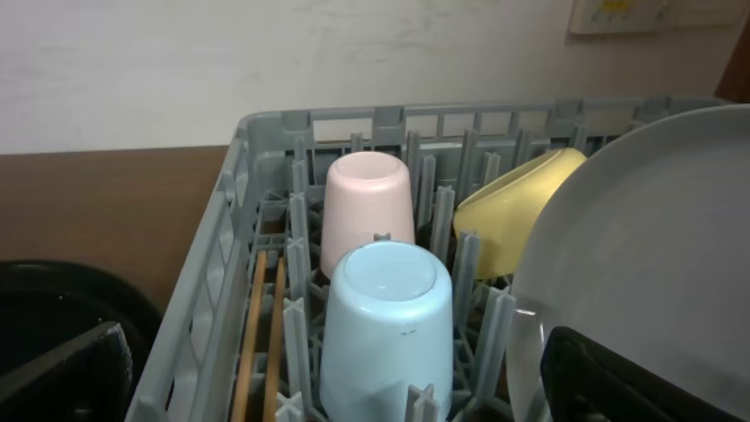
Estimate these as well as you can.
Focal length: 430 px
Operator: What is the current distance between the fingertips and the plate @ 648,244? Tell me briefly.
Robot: The distance from the fingertips to the plate @ 648,244 is 18.3cm.
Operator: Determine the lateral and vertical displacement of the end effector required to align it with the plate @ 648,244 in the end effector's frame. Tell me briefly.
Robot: Go 15.0cm right and 3.5cm down.
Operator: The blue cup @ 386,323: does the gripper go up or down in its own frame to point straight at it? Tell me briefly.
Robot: It's down in the gripper's frame.
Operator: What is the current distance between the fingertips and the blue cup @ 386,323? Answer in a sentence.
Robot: The distance from the fingertips to the blue cup @ 386,323 is 10.2cm.
